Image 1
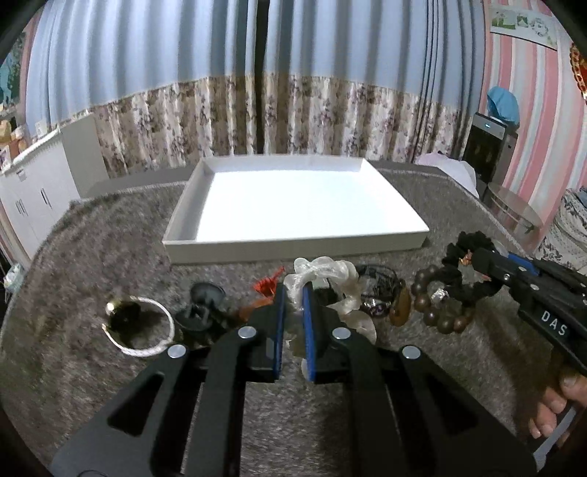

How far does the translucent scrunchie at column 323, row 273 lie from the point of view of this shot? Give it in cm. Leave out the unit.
12.4

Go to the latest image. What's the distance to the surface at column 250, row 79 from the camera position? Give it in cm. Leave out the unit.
113.8

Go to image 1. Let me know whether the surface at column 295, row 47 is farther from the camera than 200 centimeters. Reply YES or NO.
NO.

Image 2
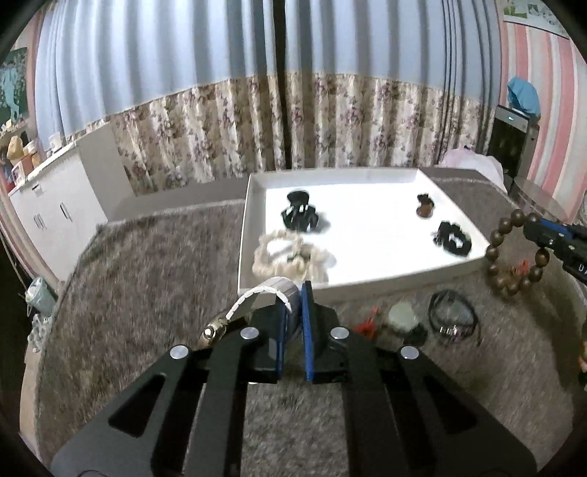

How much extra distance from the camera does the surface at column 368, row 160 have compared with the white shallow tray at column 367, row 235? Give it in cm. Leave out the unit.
128.5

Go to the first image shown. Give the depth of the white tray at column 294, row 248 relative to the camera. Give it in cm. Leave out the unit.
25.0

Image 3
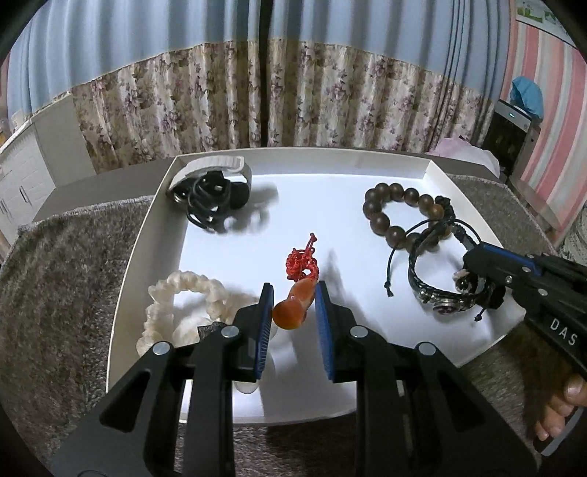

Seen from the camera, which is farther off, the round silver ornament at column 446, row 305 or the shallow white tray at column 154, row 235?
shallow white tray

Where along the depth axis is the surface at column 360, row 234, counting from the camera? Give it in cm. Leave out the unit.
20.3

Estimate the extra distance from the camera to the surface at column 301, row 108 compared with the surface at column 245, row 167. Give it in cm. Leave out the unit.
100.5

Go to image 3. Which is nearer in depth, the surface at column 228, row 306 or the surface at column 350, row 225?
surface at column 228, row 306

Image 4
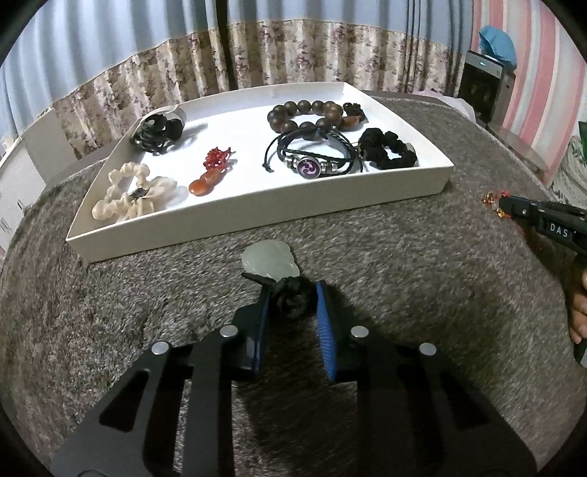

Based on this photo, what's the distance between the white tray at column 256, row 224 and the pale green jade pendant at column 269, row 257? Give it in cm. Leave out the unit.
2.9

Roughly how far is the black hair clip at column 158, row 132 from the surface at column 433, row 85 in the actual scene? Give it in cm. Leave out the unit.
194.3

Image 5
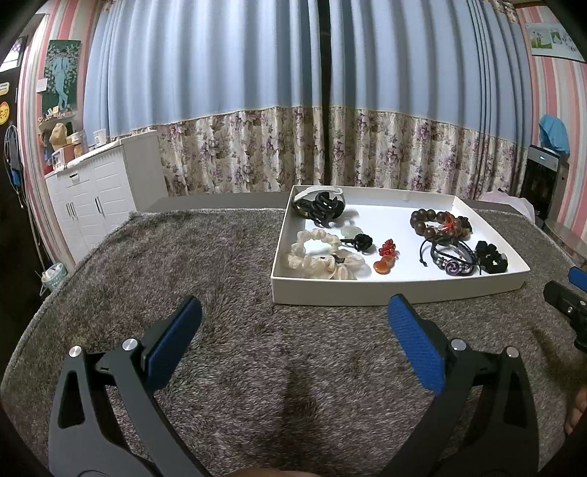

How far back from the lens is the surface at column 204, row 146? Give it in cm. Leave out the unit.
140.8

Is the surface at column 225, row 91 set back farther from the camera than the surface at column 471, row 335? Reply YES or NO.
YES.

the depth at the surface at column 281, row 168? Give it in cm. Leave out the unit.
143.2

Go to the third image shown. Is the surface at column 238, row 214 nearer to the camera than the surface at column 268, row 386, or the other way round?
surface at column 268, row 386

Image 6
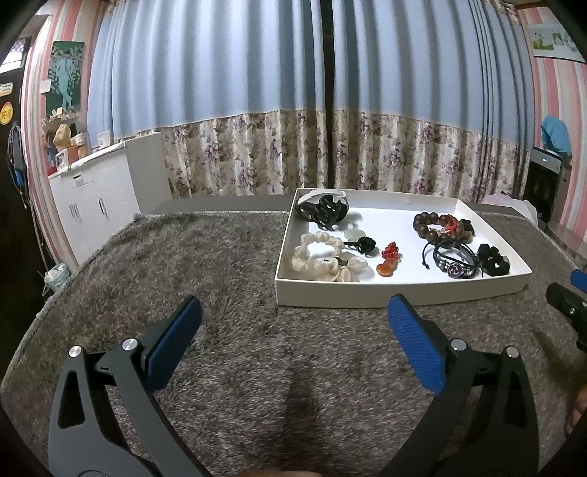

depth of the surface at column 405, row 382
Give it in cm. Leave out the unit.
13.0

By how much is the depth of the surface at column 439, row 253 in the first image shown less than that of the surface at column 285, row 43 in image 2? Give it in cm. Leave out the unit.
69.6

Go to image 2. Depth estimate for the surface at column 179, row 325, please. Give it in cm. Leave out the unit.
20.5

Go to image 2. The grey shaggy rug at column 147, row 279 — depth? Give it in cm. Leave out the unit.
25.1

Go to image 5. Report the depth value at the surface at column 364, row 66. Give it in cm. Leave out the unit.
108.7

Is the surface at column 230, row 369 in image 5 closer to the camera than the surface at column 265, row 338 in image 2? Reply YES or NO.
NO.

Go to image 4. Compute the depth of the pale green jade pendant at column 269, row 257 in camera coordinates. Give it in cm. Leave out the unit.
13.6

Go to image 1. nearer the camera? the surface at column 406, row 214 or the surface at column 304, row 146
surface at column 406, row 214

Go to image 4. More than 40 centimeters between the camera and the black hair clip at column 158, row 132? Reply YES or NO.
NO.

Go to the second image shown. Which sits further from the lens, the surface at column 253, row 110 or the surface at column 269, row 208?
surface at column 253, row 110

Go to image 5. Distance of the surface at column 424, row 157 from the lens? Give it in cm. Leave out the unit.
135.9

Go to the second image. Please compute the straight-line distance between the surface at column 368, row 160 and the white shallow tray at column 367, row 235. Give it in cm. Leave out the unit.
147.6

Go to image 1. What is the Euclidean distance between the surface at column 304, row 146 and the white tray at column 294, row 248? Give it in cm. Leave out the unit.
144.6

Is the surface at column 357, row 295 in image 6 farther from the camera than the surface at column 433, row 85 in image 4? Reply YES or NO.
NO.

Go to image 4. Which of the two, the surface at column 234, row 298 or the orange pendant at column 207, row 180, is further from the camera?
orange pendant at column 207, row 180

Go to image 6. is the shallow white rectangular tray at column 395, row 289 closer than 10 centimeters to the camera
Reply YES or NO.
NO.

